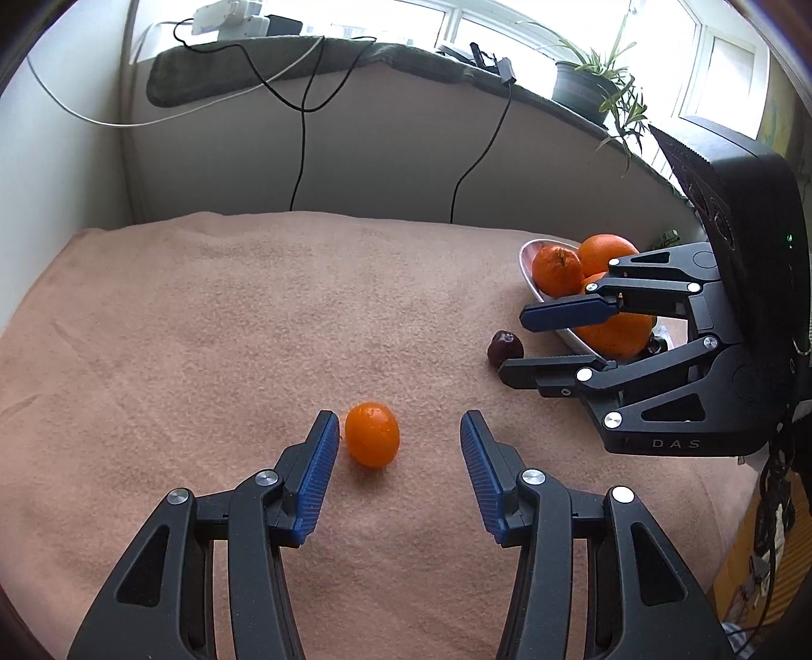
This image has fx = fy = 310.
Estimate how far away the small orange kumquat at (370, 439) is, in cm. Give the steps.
Real span ≈ 2.9 cm
Edges: (364, 466), (379, 402)
Apparent span = √((379 − 364)² + (466 − 402)²) = 66 px
Distance = focal length × real span ÷ apparent span = 310 × 2.9 ÷ 66 = 13.6 cm
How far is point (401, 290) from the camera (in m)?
0.220
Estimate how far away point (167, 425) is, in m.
0.117
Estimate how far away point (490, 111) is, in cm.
34.8
